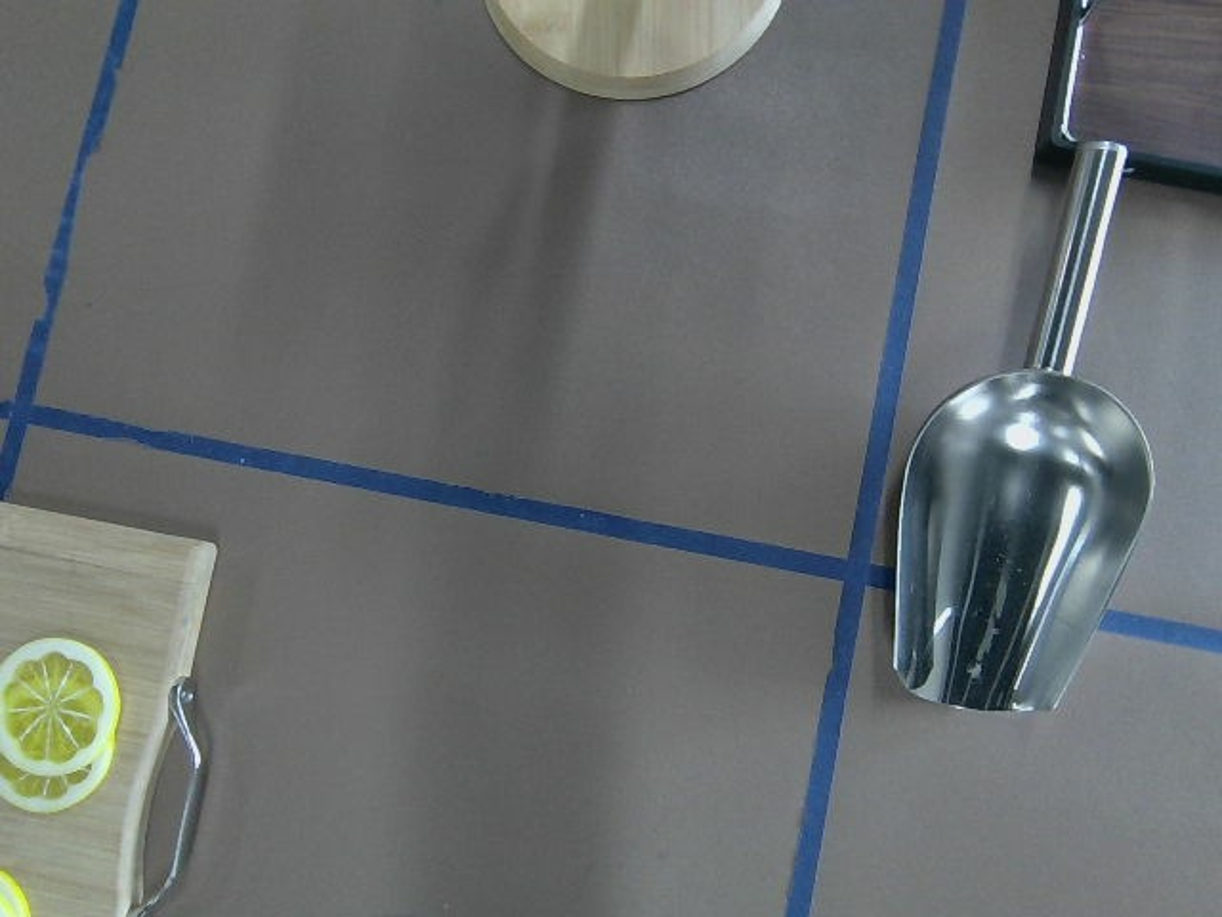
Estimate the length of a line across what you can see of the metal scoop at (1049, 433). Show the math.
Actual span ≈ 8.4 cm
Edges: (954, 394), (1153, 477)
Apparent span = sqrt((1153 - 954)^2 + (477 - 394)^2) = 216 px
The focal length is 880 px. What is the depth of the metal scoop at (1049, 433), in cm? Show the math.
Depth = focal length * actual span / apparent span = 880 * 8.4 / 216 = 34.2 cm
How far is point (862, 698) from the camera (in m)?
0.392
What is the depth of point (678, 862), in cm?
38.8
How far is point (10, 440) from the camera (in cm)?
42.1
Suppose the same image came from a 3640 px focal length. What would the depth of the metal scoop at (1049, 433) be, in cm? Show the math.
Depth = focal length * actual span / apparent span = 3640 * 8.4 / 216 = 141.6 cm
